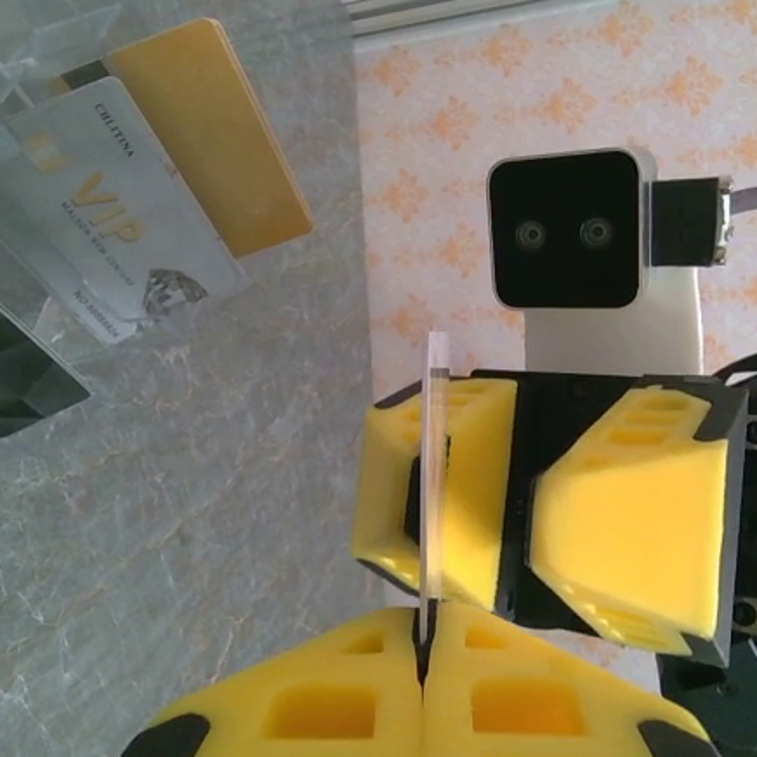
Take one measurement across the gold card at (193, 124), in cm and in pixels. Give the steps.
True size ≈ 8.4 cm
Edge pixels: (151, 36), (254, 251)
Apparent size = √((254 − 151)² + (251 − 36)²) = 238 px
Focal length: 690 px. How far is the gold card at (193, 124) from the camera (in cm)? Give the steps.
Depth = focal length × true size / apparent size = 690 × 8.4 / 238 = 24.4 cm
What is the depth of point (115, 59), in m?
0.20
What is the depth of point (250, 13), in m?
0.49
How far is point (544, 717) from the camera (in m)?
0.07
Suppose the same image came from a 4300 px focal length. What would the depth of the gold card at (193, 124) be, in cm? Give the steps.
Depth = focal length × true size / apparent size = 4300 × 8.4 / 238 = 151.8 cm
